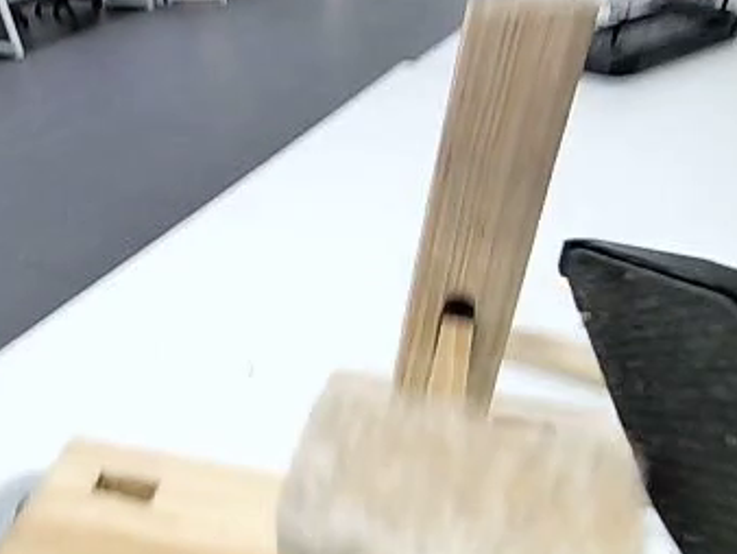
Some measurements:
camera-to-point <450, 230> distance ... 0.14 m
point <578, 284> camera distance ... 0.10 m
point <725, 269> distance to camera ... 0.08 m
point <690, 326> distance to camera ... 0.08 m
